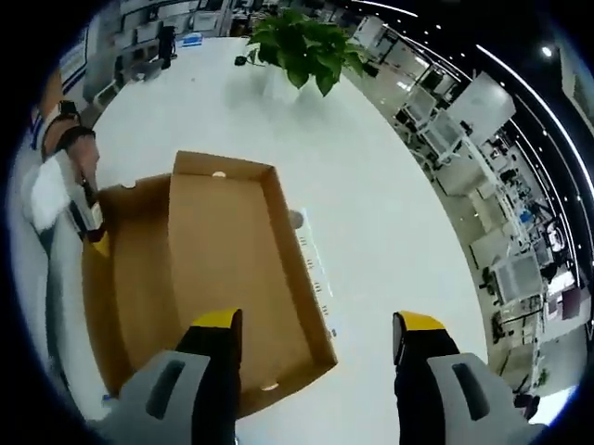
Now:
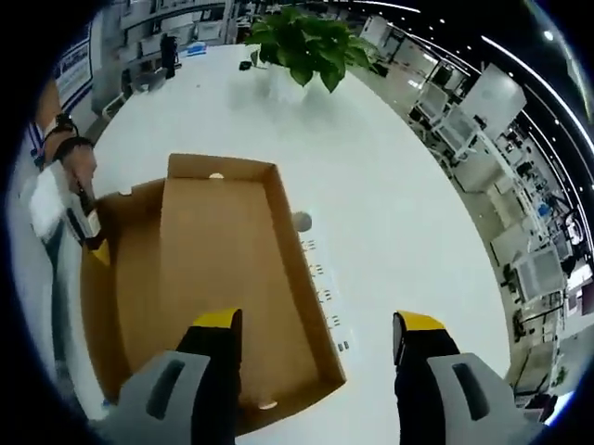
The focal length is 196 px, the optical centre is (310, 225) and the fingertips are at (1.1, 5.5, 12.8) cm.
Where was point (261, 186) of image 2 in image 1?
[258, 185]
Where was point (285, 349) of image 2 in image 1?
[282, 335]
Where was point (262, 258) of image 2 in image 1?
[261, 252]
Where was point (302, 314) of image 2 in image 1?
[296, 304]
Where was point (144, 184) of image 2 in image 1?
[148, 177]
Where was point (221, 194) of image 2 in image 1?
[223, 191]
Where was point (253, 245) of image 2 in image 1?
[253, 240]
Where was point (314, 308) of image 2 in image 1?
[309, 298]
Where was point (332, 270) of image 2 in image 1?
[323, 264]
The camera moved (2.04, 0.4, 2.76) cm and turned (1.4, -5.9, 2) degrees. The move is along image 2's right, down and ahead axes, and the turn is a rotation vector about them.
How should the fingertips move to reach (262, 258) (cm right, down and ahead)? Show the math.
Match in image 1: (261, 252)
Lens distortion: small
Without the rotation = (261, 252) rotated by (-1.4, 5.9, -2) degrees = (283, 258)
Disparity in x = 283 − 262 = 21 px
Pixels from centre = 283 − 310 = -27 px
Depth = (focal length × move right − pixels from centre × move ahead) ÷ disparity = (196 × 2.04 − (-27) × 2.76) ÷ 21 = (399.84 − (-74.52)) ÷ 21 = 474.36 ÷ 21 = 22.6 cm
Right of the camera ≈ -5.7 cm
Down from the camera ≈ 4.0 cm
From the fingertips = (right, down, depth) − fingertips = (-5.7, 4.0, 22.6) − (1.1, 5.5, 12.8) = (-6.8, -1.5, 9.8) cm
Is that point where the fingertips would close? no
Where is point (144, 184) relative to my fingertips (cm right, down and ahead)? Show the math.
Match in image 1: (148, 177)
Lens distortion: too large to triangulate
Depth ≈ 18.7 cm
Right of the camera ≈ -22.3 cm
Down from the camera ≈ -5.5 cm
From the fingertips = (right, down, depth) − fingertips = (-22.3, -5.5, 18.7) − (1.1, 5.5, 12.8) = (-23.4, -11.0, 5.9) cm
Is that point where the fingertips would close? no
